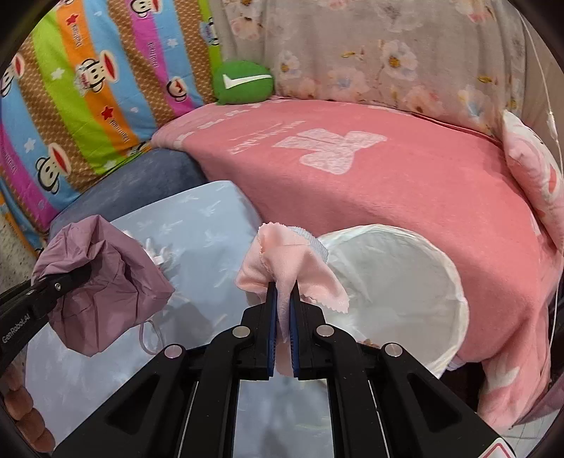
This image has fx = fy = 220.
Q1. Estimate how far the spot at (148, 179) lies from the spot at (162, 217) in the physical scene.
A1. About 356 millimetres.

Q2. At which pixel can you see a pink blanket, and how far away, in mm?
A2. (388, 183), 359 millimetres

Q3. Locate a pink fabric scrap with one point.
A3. (293, 268)

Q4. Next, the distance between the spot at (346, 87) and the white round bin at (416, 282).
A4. About 903 millimetres.

